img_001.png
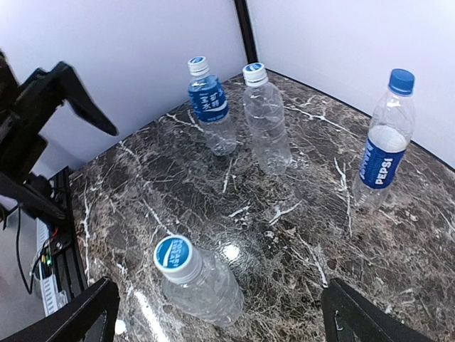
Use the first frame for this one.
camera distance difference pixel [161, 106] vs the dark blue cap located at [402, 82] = 538 mm.
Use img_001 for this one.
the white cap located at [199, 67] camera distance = 381 mm.
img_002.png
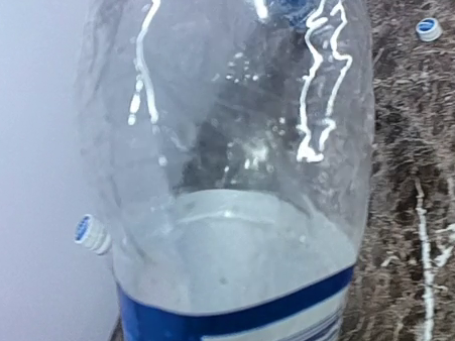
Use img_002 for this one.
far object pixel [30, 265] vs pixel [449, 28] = Pixel [30, 265].
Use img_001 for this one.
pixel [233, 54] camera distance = 776 mm.
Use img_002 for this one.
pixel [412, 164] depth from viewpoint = 319 mm.
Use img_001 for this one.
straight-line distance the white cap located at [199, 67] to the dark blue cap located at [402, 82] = 303 mm.
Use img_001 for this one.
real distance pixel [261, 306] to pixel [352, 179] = 274 mm.
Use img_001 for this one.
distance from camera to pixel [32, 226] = 518 mm.
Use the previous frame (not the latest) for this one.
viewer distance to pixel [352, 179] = 405 mm.
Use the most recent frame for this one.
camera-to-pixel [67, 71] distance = 572 mm.
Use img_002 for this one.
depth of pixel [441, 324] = 222 mm.
